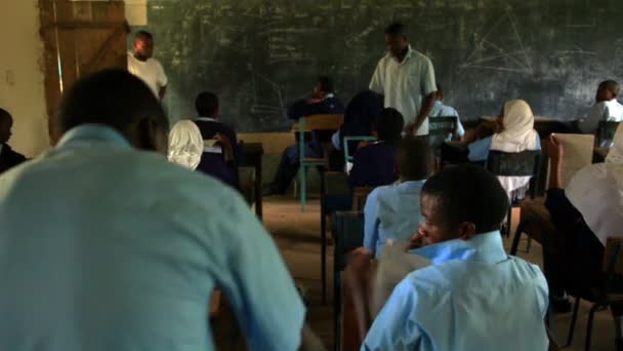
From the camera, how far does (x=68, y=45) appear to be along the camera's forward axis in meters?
5.64

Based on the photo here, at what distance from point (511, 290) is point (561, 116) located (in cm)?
619

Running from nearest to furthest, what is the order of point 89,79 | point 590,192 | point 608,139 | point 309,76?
point 89,79 → point 590,192 → point 608,139 → point 309,76

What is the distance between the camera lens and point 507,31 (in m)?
6.66

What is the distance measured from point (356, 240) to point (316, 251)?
1852 millimetres

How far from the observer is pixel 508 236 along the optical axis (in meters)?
4.90

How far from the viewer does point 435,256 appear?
134 cm

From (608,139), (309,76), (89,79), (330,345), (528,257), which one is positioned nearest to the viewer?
(89,79)

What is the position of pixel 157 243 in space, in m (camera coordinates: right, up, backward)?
(-0.19, -0.08, -0.74)

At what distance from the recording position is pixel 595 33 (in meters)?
6.75

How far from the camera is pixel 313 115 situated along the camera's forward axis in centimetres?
568

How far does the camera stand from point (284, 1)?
646cm

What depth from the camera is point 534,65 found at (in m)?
6.76

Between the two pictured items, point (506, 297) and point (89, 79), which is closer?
point (89, 79)

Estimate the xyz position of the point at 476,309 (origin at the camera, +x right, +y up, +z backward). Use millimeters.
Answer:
(330, -267, -1214)

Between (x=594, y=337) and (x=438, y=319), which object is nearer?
(x=438, y=319)

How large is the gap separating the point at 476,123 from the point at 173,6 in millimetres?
3515

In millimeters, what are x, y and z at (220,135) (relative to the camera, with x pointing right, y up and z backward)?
(-581, 253, -3893)

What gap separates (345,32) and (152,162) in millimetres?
6038

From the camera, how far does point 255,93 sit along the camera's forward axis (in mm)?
6660

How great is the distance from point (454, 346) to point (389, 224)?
3.32 ft

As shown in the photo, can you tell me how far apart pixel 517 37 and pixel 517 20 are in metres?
0.19

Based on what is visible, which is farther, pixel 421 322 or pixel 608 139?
pixel 608 139
